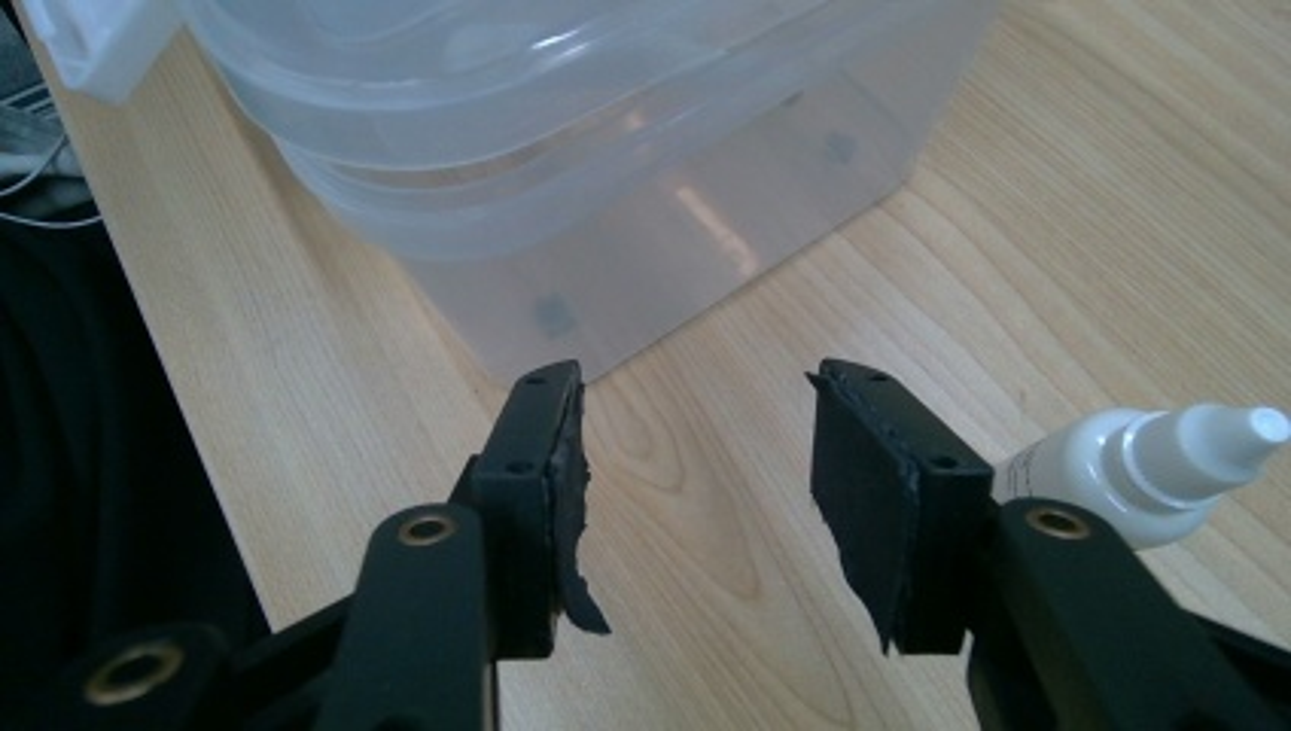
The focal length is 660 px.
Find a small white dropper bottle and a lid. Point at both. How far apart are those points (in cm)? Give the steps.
Small white dropper bottle: pixel (1140, 464), depth ≈ 12.9 cm
Lid: pixel (400, 83), depth ≈ 9.9 cm
Gap across the image ≈ 14.8 cm
Depth gap = 12.9 - 9.9 = 3.0 cm
Total distance = sqrt(gap across the image^2 + depth gap^2) = sqrt(14.8^2 + 3.0^2) = 15.1 cm
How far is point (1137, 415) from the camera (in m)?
0.14
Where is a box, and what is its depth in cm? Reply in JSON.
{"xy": [589, 153], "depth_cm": 11.4}
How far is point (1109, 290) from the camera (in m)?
0.21
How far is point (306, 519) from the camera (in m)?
0.20
